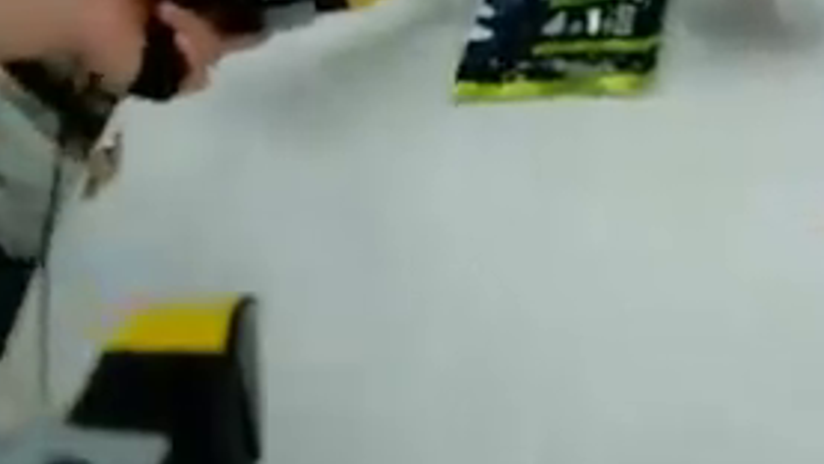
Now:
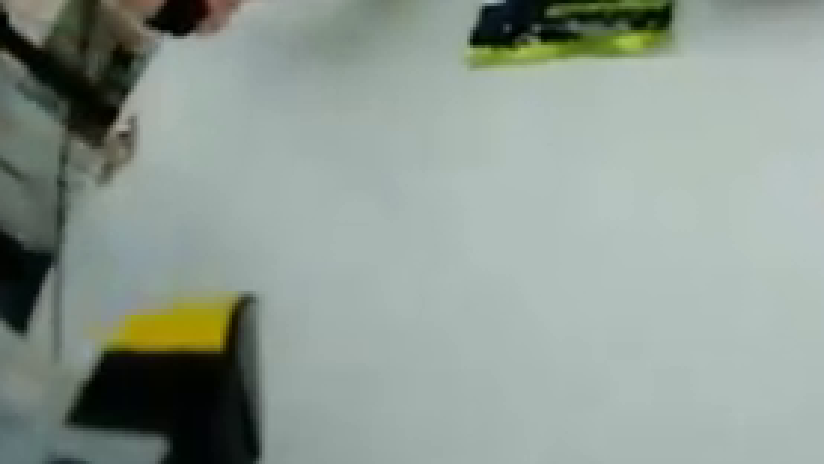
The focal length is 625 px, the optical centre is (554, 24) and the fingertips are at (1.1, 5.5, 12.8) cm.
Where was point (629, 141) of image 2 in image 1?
[612, 179]
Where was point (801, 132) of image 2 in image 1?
[786, 173]
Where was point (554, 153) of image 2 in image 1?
[538, 189]
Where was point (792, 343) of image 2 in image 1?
[789, 360]
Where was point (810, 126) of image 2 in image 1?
[795, 167]
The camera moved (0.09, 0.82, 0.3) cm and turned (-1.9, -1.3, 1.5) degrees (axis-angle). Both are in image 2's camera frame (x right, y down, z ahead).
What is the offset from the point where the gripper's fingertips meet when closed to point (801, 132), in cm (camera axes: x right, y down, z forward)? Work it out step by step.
In image 1: (786, 173)
Lens distortion: too large to triangulate
Estimated depth ≈ 22.7 cm
Right of the camera ≈ 9.6 cm
Down from the camera ≈ 4.2 cm
Offset = (right, down, depth) − fingertips = (9.6, 4.2, 22.7) − (1.1, 5.5, 12.8) = (8.5, -1.3, 9.9) cm
Between the fingers? no
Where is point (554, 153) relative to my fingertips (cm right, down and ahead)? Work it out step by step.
In image 1: (538, 189)
Lens distortion: too large to triangulate
Estimated depth ≈ 27.2 cm
Right of the camera = (x − centre x) × depth / focal length = (554 − 554) × 27.2 / 625 = 0.0 cm
Down from the camera = (y − centre y) × depth / focal length = (153 − 24) × 27.2 / 625 = 5.6 cm
Offset = (right, down, depth) − fingertips = (0.0, 5.6, 27.2) − (1.1, 5.5, 12.8) = (-1.1, 0.1, 14.4) cm
Between the fingers? no
